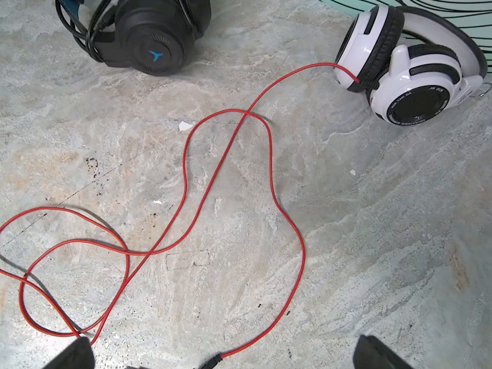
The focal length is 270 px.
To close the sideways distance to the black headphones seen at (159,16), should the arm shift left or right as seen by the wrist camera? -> left
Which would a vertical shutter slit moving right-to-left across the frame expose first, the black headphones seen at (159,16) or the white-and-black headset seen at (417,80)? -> the white-and-black headset
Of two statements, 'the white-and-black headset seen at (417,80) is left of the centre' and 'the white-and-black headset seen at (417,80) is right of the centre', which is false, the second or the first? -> the first
